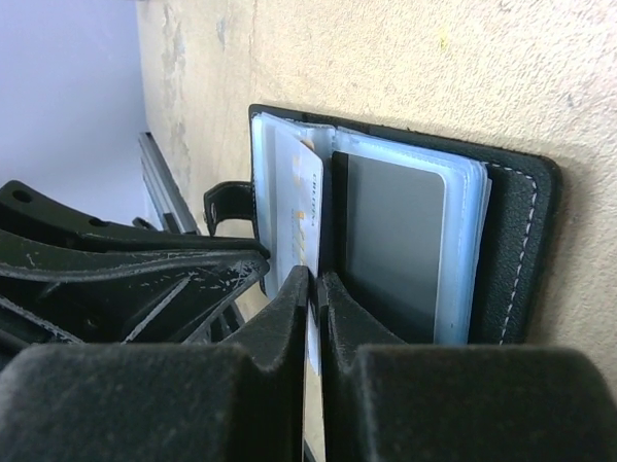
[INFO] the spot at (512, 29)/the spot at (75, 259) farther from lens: the spot at (75, 259)
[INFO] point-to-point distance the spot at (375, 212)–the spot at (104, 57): 21 inches
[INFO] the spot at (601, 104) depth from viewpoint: 3 inches
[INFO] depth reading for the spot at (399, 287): 4 inches
